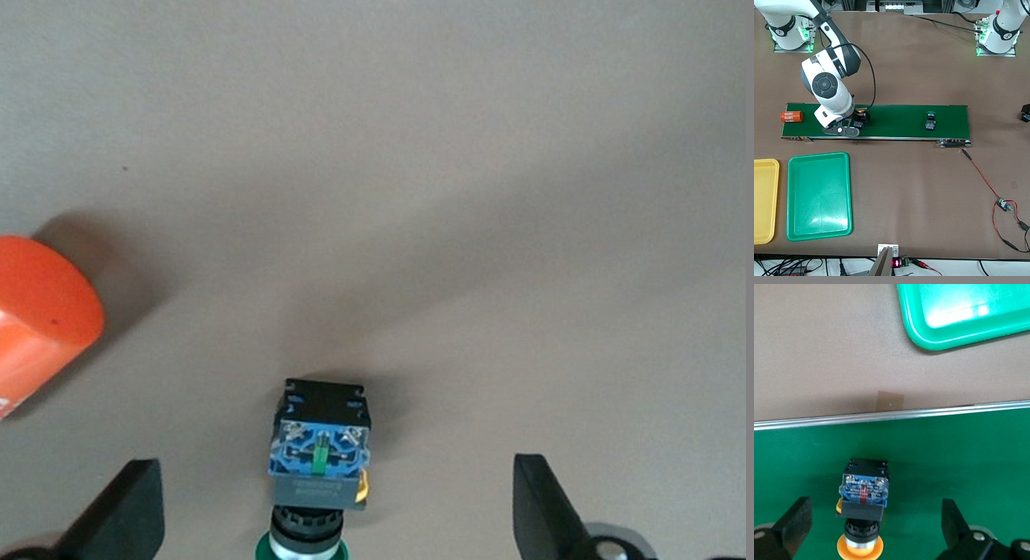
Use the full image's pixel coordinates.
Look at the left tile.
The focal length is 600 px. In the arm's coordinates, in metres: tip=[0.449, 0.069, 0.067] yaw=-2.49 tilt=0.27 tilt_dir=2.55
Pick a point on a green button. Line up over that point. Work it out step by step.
Green button: pixel (315, 486)
Where the gripper would land: (334, 339)
Gap right in the picture ≈ -0.010 m
Gap up in the picture ≈ -0.046 m
Picture right, in the arm's axes = (cos(yaw), sin(yaw)) = (cos(-2.49), sin(-2.49)) = (-0.795, -0.606)
Picture up, in the arm's axes = (-sin(yaw), cos(yaw)) = (0.606, -0.795)
Move = gap right × picture right + gap up × picture up = -0.010 × (-0.795, -0.606) + (-0.046) × (0.606, -0.795) = (-0.020, 0.043) m
New position = tip + move = (0.449, 0.069) + (-0.020, 0.043) = (0.429, 0.112) m
Distance to move = √((-0.020)² + 0.043²) = 0.047 m
Lined up before moving (within 0.02 m)? 0.047 ≥ 0.02, so no
